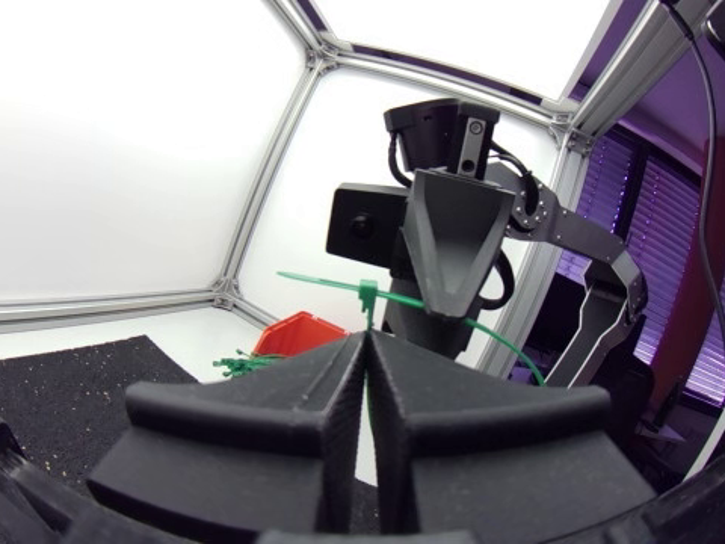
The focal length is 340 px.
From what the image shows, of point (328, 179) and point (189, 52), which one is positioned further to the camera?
point (328, 179)

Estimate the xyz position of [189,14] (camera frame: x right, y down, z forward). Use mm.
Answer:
(-321, -462, 434)

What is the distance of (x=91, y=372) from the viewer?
37.2 cm

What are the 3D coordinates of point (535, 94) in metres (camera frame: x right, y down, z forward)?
(0.403, -0.405, 0.644)

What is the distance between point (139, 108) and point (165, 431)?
63.9cm

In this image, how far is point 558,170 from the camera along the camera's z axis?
2.234 feet

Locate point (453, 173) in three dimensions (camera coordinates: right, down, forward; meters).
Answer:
(0.048, -0.052, 0.170)

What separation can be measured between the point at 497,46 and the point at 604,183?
2.201 metres

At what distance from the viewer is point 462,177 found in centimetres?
15.9

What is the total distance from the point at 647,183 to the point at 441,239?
291.4 cm

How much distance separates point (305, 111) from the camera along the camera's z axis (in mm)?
872

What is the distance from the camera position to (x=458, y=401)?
0.152ft

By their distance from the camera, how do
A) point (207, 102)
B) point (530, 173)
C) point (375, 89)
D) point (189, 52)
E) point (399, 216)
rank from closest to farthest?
point (399, 216) < point (530, 173) < point (189, 52) < point (207, 102) < point (375, 89)

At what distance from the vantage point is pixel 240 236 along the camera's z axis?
89.7 centimetres

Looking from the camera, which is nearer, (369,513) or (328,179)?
(369,513)

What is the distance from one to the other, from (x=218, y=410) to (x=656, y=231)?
9.895 ft

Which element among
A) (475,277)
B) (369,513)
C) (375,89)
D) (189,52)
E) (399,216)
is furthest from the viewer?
(375,89)

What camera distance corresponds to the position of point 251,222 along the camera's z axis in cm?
90.0

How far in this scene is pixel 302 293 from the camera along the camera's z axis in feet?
2.922

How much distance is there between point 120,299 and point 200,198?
0.997 ft

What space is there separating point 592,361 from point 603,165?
8.268 feet

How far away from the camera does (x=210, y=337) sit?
2.301 ft

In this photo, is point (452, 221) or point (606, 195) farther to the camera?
point (606, 195)
